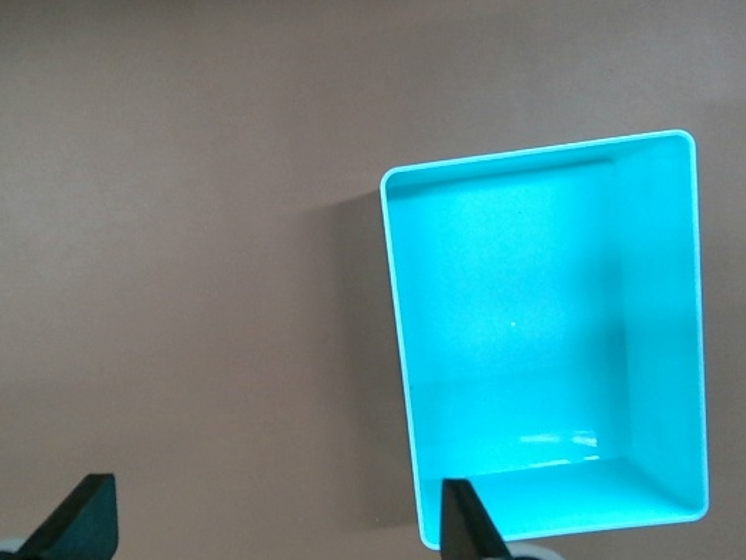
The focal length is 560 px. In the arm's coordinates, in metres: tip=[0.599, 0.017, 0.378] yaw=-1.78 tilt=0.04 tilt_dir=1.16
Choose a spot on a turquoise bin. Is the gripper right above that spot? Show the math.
Turquoise bin: at (543, 264)
Where the gripper would land: (321, 307)
Offset right in the picture ≈ 0.215 m
Offset up in the picture ≈ 0.040 m
Picture right, in the arm's axes = (cos(yaw), sin(yaw)) = (cos(-1.78), sin(-1.78)) = (-0.208, -0.978)
Picture up, in the arm's axes = (-sin(yaw), cos(yaw)) = (0.978, -0.208)
Move = offset right × picture right + offset up × picture up = 0.215 × (-0.208, -0.978) + 0.040 × (0.978, -0.208) = (-0.006, -0.219) m
Goal = tip + move = (0.599, 0.017) + (-0.006, -0.219) = (0.593, -0.202) m
Length of the move = √((-0.006)² + (-0.219)²) = 0.219 m
Lined up (within 0.02 m)? 0.219 ≥ 0.02, so no
